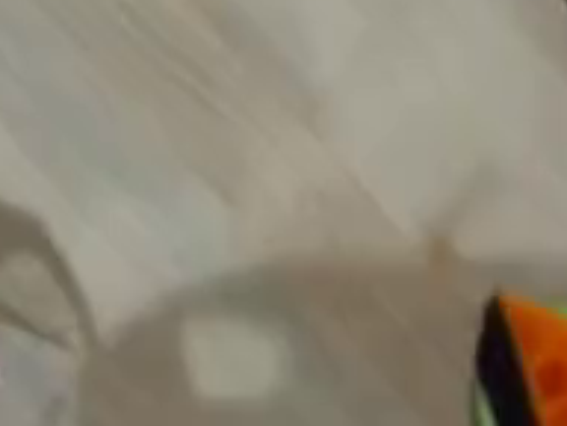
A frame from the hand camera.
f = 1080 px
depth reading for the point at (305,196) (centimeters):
44.2
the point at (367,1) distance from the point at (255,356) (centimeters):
15.1
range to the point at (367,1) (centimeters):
44.7
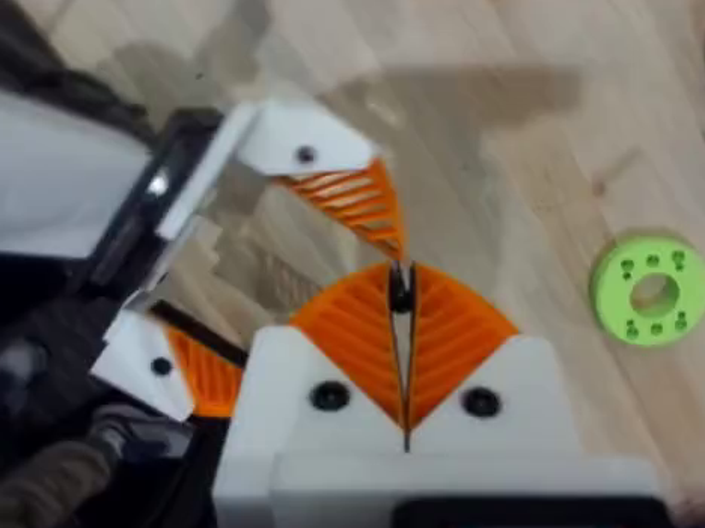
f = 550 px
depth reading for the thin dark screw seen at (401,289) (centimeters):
18.3
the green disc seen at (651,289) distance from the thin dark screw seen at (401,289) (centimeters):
33.5
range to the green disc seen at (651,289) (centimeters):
43.0
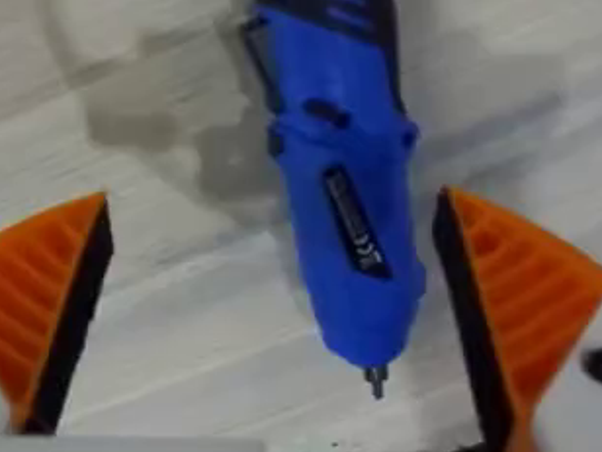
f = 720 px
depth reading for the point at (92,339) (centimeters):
32.6
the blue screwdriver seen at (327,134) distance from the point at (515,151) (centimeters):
9.6
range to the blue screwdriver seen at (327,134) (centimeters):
25.2
